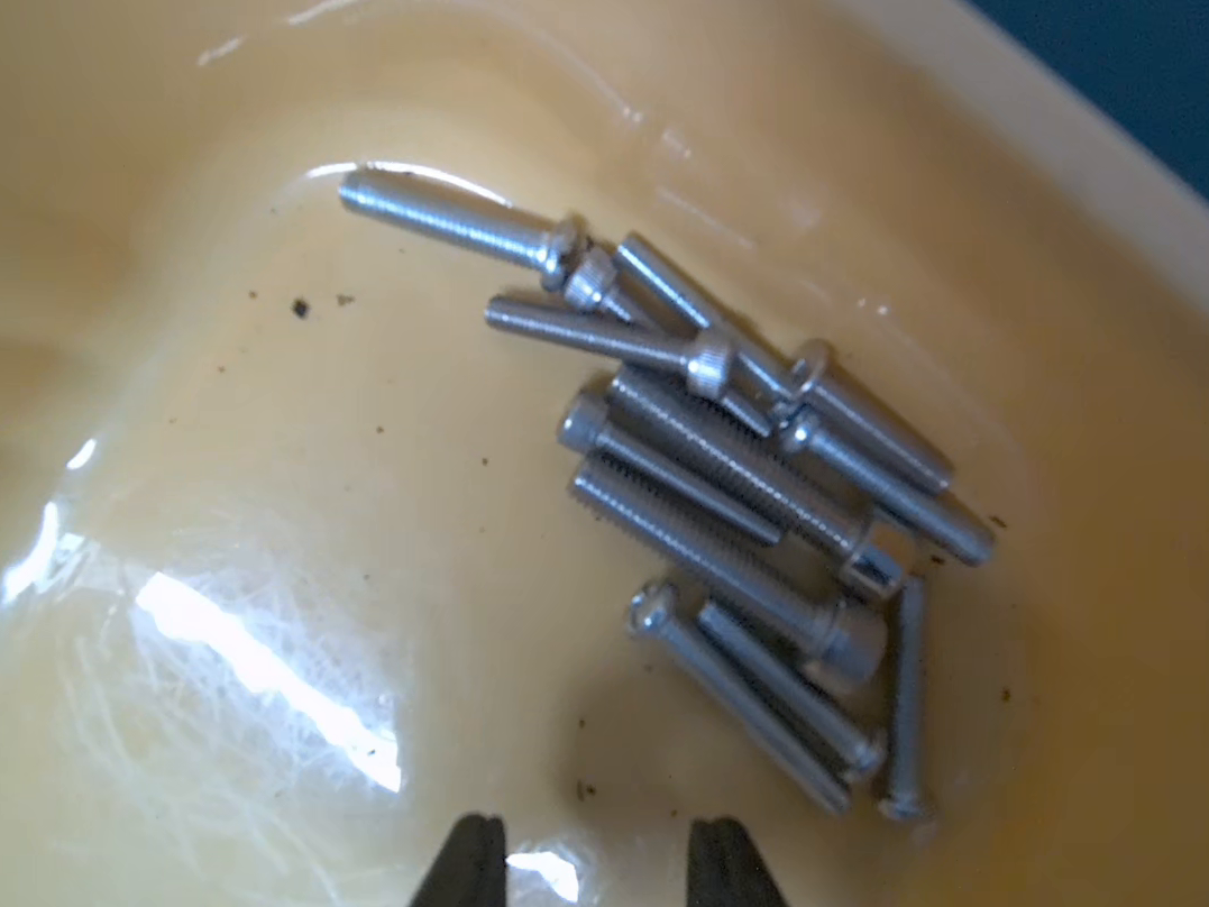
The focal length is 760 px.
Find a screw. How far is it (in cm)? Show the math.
Location: (652, 612)
Endpoints: (638, 593), (830, 813)
Size in pixels = sqrt((830 - 638)**2 + (813 - 593)**2) = 292 px
Actual size ~ 4.4 cm
Distance = focal length * actual size / size in pixels = 760 * 4.4 / 292 = 11.5 cm
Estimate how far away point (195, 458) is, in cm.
11.2
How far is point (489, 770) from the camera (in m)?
0.117
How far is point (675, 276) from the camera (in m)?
0.109
